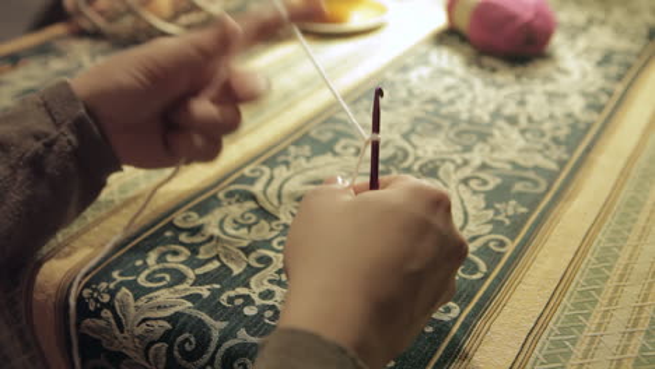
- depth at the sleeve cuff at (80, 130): 652 millimeters
